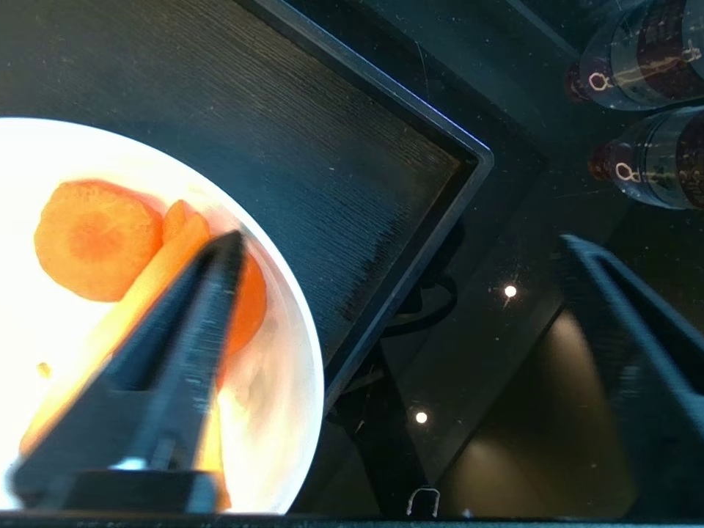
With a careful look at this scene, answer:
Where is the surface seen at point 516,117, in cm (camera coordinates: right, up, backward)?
(5.6, 4.9, -15.7)

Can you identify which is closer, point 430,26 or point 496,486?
point 430,26

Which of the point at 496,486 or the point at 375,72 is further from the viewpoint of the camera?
the point at 496,486

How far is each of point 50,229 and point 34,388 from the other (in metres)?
0.05

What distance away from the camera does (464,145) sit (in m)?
0.14

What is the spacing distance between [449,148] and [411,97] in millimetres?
20

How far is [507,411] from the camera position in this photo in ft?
0.58

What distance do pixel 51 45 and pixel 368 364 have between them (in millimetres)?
138

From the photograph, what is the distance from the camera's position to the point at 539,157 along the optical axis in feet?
0.53

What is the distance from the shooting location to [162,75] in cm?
13.9

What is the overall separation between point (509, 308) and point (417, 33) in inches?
3.89

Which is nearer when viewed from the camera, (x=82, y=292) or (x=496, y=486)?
(x=82, y=292)

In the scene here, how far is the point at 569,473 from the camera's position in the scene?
0.603 ft

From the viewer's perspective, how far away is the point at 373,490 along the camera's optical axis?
178 mm

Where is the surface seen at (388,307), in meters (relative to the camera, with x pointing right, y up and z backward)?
(0.012, -0.015, -0.156)

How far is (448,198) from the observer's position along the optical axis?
15.1 cm

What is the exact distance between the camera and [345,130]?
0.15 m

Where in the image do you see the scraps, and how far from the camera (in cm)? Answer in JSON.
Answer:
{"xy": [97, 238], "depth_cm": 13.3}
